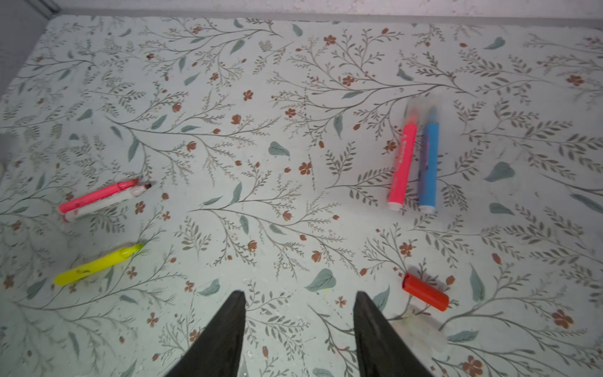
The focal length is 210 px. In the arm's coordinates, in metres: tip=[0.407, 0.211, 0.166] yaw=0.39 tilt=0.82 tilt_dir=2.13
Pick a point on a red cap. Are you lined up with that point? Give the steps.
Red cap: at (413, 284)
Where the gripper would land, going straight down: (321, 278)
Gap right in the image ≈ 0.090 m
Gap up in the image ≈ -0.005 m
Image right, in the arm's axes = (cos(yaw), sin(yaw)) = (cos(0.39), sin(0.39)) = (0.925, 0.380)
Image up, in the arm's axes = (-sin(yaw), cos(yaw)) = (-0.380, 0.925)
Move = gap right · image right + gap up · image up = 0.090 · (0.925, 0.380) + (-0.005) · (-0.380, 0.925) = (0.085, 0.030) m
New position = tip + move = (0.407, 0.211) + (0.085, 0.030) = (0.492, 0.241) m
Length of the move = √(0.085² + 0.030²) = 0.090 m
Lined up (within 0.02 m)? 0.090 ≥ 0.02, so no
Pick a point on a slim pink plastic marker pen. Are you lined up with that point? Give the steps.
Slim pink plastic marker pen: at (409, 134)
Where the gripper would land, going straight down: (321, 278)
Gap right in the image ≈ 0.111 m
Gap up in the image ≈ 0.148 m
Image right, in the arm's axes = (cos(yaw), sin(yaw)) = (cos(0.39), sin(0.39)) = (0.925, 0.380)
Image up, in the arm's axes = (-sin(yaw), cos(yaw)) = (-0.380, 0.925)
Move = gap right · image right + gap up · image up = 0.111 · (0.925, 0.380) + 0.148 · (-0.380, 0.925) = (0.046, 0.179) m
New position = tip + move = (0.407, 0.211) + (0.046, 0.179) = (0.453, 0.390) m
Length of the move = √(0.046² + 0.179²) = 0.185 m
Lined up (within 0.02 m)? 0.185 ≥ 0.02, so no
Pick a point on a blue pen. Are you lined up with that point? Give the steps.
Blue pen: at (428, 173)
Where the gripper would land, going straight down: (321, 278)
Gap right in the image ≈ 0.123 m
Gap up in the image ≈ 0.101 m
Image right, in the arm's axes = (cos(yaw), sin(yaw)) = (cos(0.39), sin(0.39)) = (0.925, 0.380)
Image up, in the arm's axes = (-sin(yaw), cos(yaw)) = (-0.380, 0.925)
Move = gap right · image right + gap up · image up = 0.123 · (0.925, 0.380) + 0.101 · (-0.380, 0.925) = (0.075, 0.140) m
New position = tip + move = (0.407, 0.211) + (0.075, 0.140) = (0.482, 0.351) m
Length of the move = √(0.075² + 0.140²) = 0.159 m
Lined up (within 0.02 m)? 0.159 ≥ 0.02, so no
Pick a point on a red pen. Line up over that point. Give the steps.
Red pen: at (114, 189)
Where the gripper would land, going straight down: (321, 278)
Gap right in the image ≈ -0.281 m
Gap up in the image ≈ 0.108 m
Image right, in the arm's axes = (cos(yaw), sin(yaw)) = (cos(0.39), sin(0.39)) = (0.925, 0.380)
Image up, in the arm's axes = (-sin(yaw), cos(yaw)) = (-0.380, 0.925)
Move = gap right · image right + gap up · image up = -0.281 · (0.925, 0.380) + 0.108 · (-0.380, 0.925) = (-0.301, -0.007) m
New position = tip + move = (0.407, 0.211) + (-0.301, -0.007) = (0.106, 0.204) m
Length of the move = √((-0.301)² + (-0.007)²) = 0.301 m
Lined up to begin with (within 0.02 m)? 0.301 ≥ 0.02, so no
